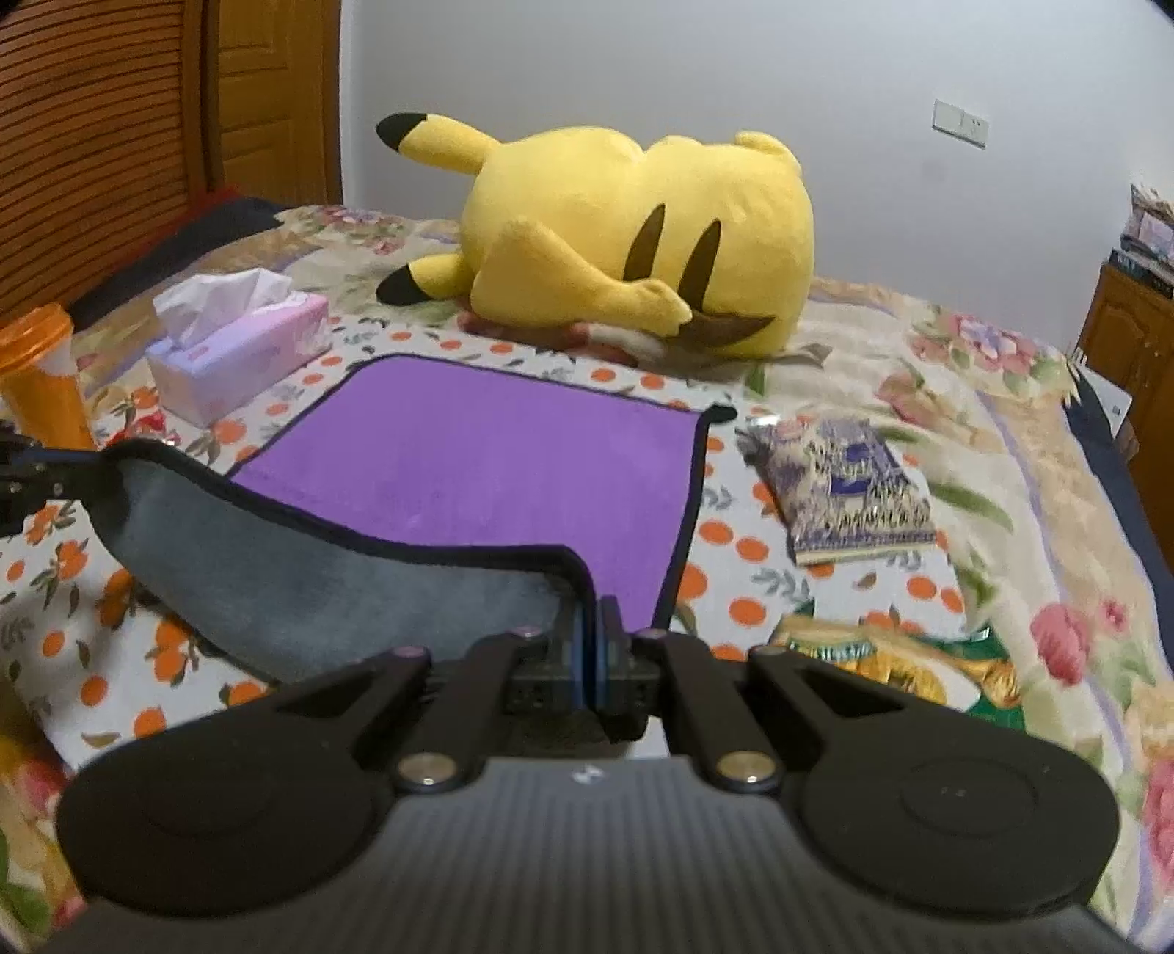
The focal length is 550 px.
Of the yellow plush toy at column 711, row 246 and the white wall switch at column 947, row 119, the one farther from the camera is the white wall switch.
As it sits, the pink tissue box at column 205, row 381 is 0.05 m tall.
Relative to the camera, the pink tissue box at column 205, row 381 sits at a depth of 0.34 m.
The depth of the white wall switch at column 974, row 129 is 0.98 m.
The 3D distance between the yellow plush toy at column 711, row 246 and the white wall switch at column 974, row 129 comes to 1.32 m.
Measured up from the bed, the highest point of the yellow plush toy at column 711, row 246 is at 0.20 m.
